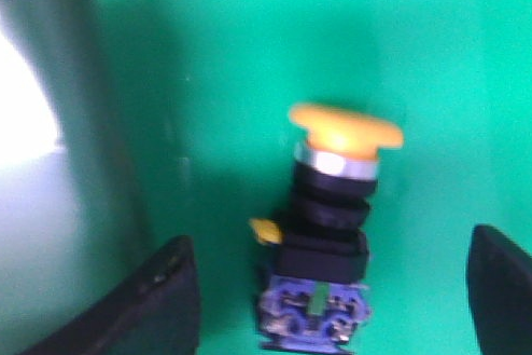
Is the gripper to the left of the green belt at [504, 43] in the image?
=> Yes.
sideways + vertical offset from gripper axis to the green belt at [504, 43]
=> Right: 6.7 cm / up: 2.7 cm.
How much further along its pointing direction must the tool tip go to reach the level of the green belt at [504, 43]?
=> About 11.5 cm.
